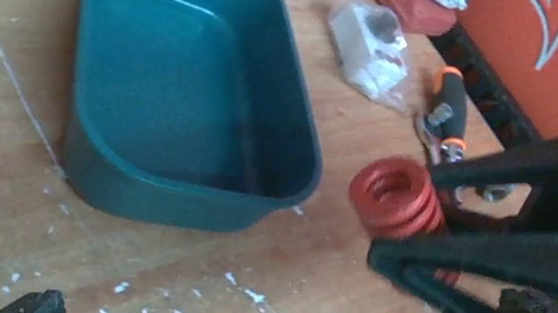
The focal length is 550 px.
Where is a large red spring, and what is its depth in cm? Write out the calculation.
Location: (393, 194)
Edges: (355, 205), (436, 191)
Span in pixels = √((436 − 355)² + (205 − 191)²) = 82 px
True span ≈ 2.9 cm
Depth = focal length × true span / span in pixels = 550 × 2.9 / 82 = 19.5 cm
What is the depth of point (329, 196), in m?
0.450
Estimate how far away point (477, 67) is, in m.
0.752
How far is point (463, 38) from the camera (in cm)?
77.3
